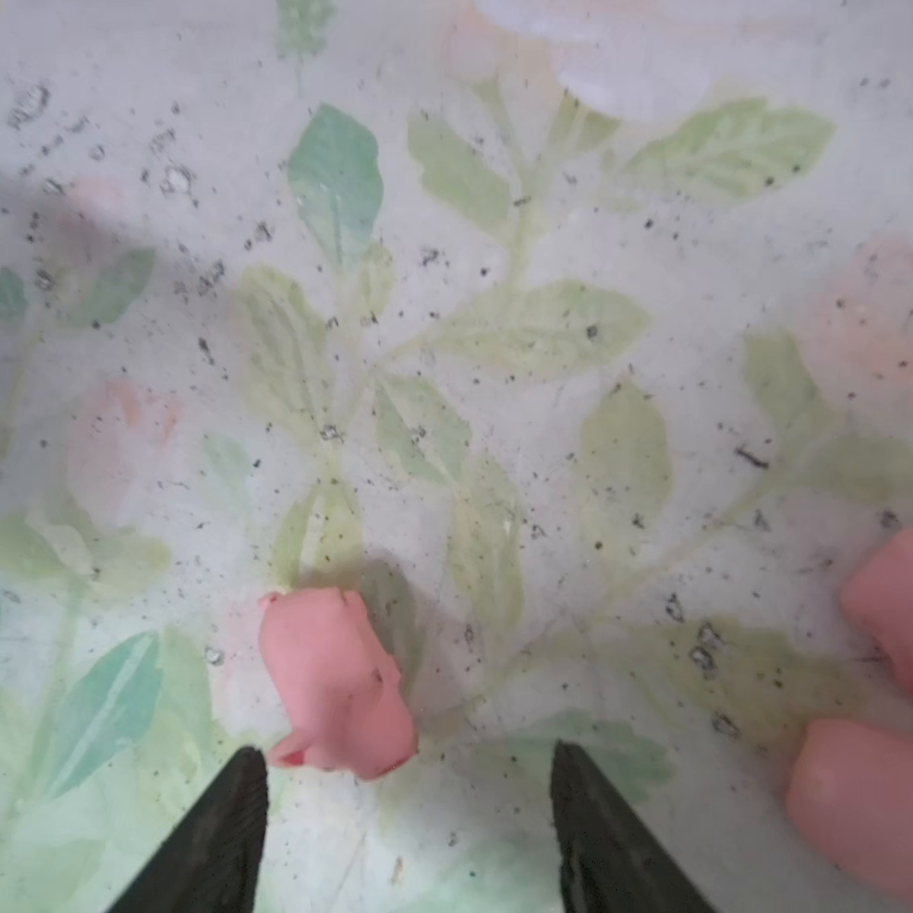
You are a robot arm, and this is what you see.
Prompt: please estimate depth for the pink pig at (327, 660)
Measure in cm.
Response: 11.7cm.

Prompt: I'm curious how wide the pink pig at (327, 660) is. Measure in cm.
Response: 2.9cm.

